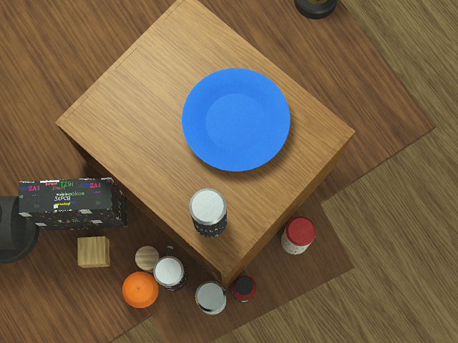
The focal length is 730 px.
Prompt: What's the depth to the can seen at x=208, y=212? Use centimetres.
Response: 103 cm

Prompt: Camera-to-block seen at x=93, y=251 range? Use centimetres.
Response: 135 cm

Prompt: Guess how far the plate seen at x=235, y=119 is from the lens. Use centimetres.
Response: 119 cm

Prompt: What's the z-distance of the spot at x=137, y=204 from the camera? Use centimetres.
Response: 142 cm

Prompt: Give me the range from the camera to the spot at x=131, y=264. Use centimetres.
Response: 140 cm

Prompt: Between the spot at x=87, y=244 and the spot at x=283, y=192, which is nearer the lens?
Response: the spot at x=283, y=192

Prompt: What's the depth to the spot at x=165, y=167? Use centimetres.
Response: 118 cm

